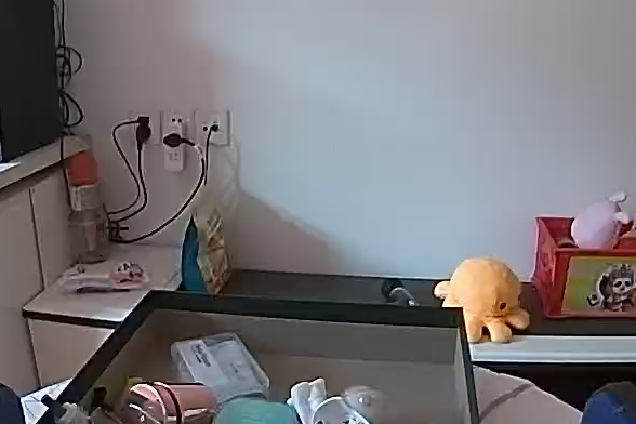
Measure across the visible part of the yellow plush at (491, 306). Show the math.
True span ≈ 18.1 cm
Edge pixels: (460, 264), (513, 336)
Span in pixels = √((513 - 460)² + (336 - 264)²) = 89 px
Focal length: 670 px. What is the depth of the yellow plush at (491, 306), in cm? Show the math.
Depth = focal length · true span / span in pixels = 670 · 18.1 / 89 = 136.3 cm
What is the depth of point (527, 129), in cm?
145.9
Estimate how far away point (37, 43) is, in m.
1.422
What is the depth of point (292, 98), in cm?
152.8
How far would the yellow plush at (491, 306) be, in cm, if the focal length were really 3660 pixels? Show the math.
Depth = focal length · true span / span in pixels = 3660 · 18.1 / 89 = 744.3 cm
